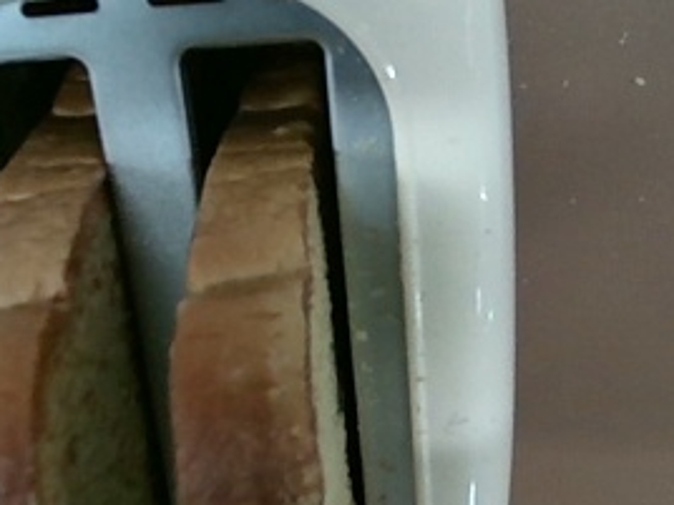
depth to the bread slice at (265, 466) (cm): 12.3
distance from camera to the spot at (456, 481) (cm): 19.8
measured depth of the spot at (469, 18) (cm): 16.7
